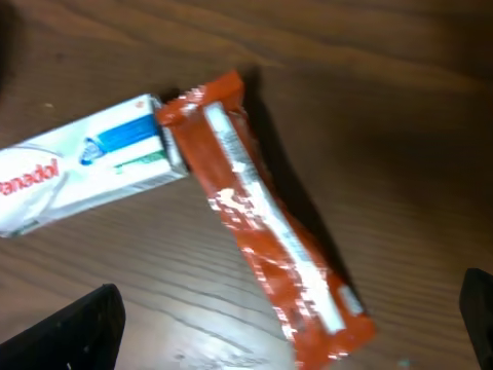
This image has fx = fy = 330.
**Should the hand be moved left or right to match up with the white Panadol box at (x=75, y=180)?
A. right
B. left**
B

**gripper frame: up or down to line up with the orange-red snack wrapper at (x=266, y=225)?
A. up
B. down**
B

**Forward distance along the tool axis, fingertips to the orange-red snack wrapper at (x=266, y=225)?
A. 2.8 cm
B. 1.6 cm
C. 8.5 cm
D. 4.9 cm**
C

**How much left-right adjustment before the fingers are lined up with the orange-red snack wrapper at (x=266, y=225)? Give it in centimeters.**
left: 1.0 cm

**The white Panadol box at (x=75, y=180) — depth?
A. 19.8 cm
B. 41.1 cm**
A

